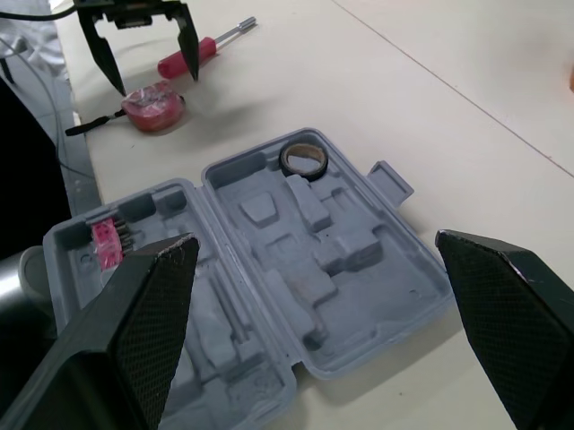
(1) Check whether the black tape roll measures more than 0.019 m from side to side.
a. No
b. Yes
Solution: b
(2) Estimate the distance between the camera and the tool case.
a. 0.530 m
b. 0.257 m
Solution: b
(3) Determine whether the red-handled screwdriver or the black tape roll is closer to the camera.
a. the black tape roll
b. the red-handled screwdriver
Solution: a
